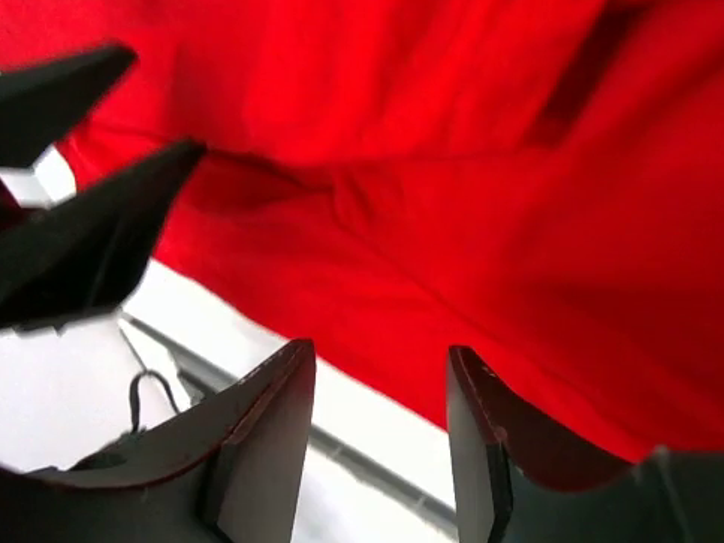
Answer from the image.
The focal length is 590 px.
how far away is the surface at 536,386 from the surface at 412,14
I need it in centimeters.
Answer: Approximately 12.4 cm.
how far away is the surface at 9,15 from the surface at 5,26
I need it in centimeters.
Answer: Approximately 2.0 cm.
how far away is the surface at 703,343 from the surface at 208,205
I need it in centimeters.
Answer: Approximately 25.7 cm.
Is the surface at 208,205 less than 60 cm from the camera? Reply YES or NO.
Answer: YES.
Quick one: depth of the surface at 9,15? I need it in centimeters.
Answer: 39.3 cm from the camera.
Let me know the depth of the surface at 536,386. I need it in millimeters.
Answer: Estimated at 197 mm.
